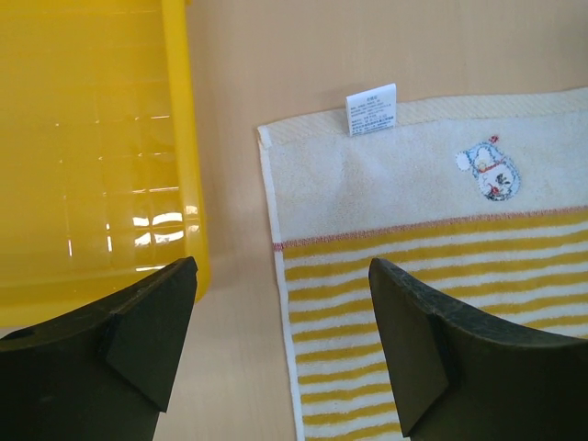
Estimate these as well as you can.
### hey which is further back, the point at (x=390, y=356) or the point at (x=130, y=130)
point at (x=130, y=130)

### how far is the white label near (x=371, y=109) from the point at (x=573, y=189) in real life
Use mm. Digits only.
175

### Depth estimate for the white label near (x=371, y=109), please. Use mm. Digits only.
253

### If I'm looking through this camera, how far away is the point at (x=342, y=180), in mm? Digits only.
269

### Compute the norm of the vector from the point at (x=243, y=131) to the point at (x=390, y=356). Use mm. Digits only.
197

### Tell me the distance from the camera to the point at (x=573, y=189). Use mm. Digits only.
280

